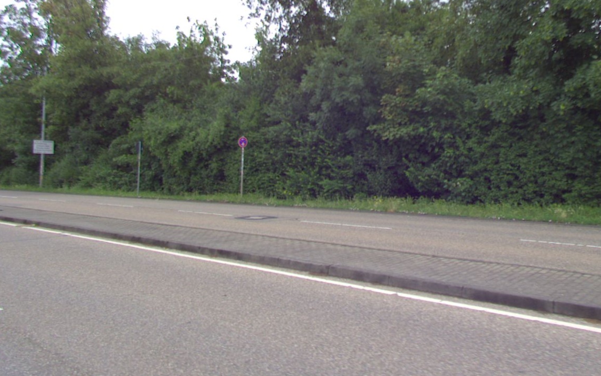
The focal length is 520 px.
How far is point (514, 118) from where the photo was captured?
1403 centimetres

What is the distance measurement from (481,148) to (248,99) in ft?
47.5

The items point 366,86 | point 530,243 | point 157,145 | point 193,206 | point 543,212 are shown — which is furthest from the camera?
point 157,145

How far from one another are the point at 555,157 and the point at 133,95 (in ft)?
80.8

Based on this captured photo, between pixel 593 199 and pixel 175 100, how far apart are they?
22425 millimetres

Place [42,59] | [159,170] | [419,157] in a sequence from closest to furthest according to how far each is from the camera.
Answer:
[419,157], [159,170], [42,59]

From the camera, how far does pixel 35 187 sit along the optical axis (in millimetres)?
39364

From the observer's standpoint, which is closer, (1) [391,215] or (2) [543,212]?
(2) [543,212]

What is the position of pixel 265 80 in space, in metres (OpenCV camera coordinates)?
(-1.66, -4.99, 24.96)

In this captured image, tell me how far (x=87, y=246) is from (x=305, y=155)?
11.2 m

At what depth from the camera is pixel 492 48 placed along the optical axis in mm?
15966

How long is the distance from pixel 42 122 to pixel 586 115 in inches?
1393

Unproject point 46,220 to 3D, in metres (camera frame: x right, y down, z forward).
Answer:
(-6.70, 0.83, 14.41)

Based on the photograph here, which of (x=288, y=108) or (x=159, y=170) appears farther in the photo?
(x=159, y=170)

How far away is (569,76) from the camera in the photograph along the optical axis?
1506 cm

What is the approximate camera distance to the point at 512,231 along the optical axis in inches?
460

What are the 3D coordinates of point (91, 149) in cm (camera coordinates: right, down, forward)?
(-1334, -243, 3439)

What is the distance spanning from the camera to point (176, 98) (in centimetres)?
2983

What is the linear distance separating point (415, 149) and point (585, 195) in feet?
18.3

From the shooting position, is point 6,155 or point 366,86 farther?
point 6,155

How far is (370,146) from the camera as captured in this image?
62.6 feet

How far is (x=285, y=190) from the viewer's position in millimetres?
21938

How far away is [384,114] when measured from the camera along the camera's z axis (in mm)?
17925
